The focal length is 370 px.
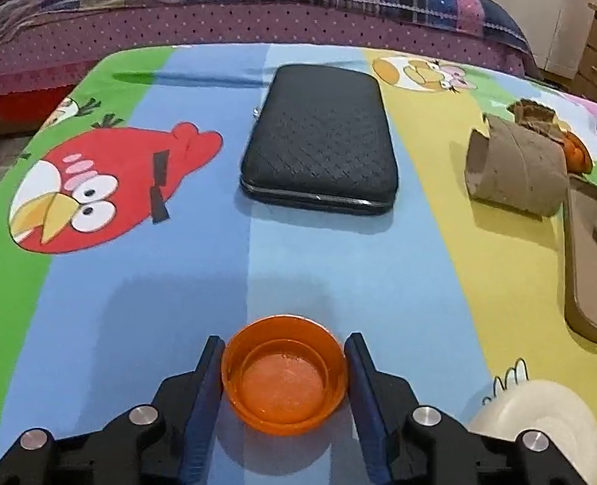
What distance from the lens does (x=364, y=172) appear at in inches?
7.37

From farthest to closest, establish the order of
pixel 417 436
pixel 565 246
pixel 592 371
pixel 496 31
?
1. pixel 496 31
2. pixel 565 246
3. pixel 592 371
4. pixel 417 436

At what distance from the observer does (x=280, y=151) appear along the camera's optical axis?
19.2 centimetres

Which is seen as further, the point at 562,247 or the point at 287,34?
the point at 287,34

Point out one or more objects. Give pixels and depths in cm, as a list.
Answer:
- orange cap (285, 382): 10.7 cm

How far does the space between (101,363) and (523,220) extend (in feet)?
0.743

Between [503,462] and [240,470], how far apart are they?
0.078m

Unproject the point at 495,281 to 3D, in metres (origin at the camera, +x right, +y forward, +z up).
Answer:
(0.094, 0.161, -0.018)

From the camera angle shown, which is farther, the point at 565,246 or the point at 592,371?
the point at 565,246

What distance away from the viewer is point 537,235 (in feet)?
0.613

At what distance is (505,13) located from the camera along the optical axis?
0.876m

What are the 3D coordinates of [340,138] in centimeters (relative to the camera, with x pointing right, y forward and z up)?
(2.4, 20.6, 5.9)

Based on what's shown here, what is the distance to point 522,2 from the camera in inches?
71.39

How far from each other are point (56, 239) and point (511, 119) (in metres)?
0.356

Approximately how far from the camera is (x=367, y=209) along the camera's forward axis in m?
0.181

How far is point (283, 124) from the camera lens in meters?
0.210

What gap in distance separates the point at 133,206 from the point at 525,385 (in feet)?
0.631

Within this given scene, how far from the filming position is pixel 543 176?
17.6 centimetres
